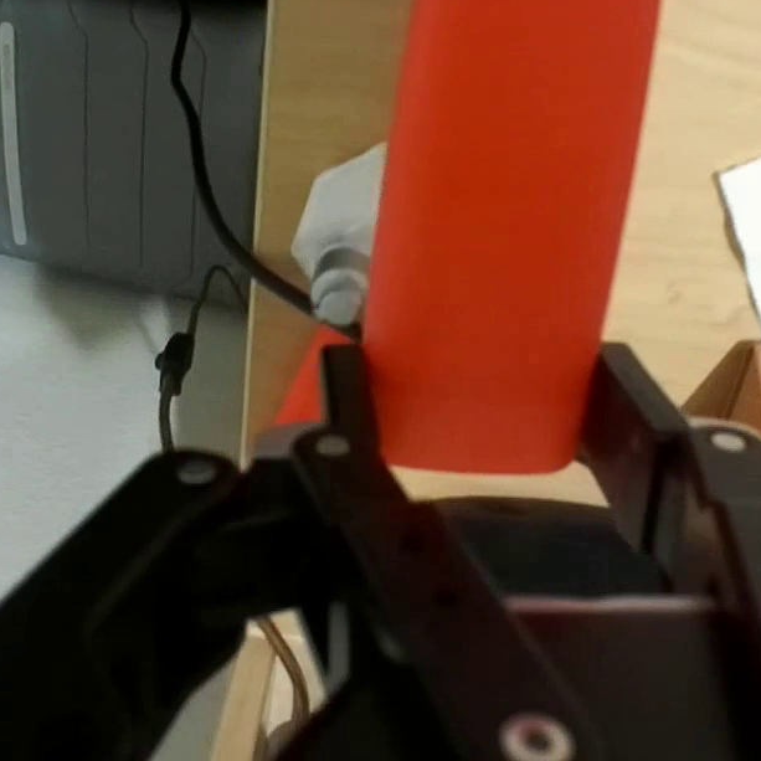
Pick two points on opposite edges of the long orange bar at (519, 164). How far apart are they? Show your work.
Physical size: about 4.1 cm
Endpoints: (389, 144), (631, 182)
Size in pixels = sqrt((631 - 389)^2 + (182 - 144)^2) = 245 px
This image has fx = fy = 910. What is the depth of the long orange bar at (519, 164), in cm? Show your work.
Depth = focal length * physical size / size in pixels = 910 * 4.1 / 245 = 15.2 cm
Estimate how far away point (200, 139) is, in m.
0.843
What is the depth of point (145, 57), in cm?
88.6
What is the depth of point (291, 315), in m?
0.346
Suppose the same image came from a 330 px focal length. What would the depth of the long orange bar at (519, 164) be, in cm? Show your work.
Depth = focal length * physical size / size in pixels = 330 * 4.1 / 245 = 5.5 cm
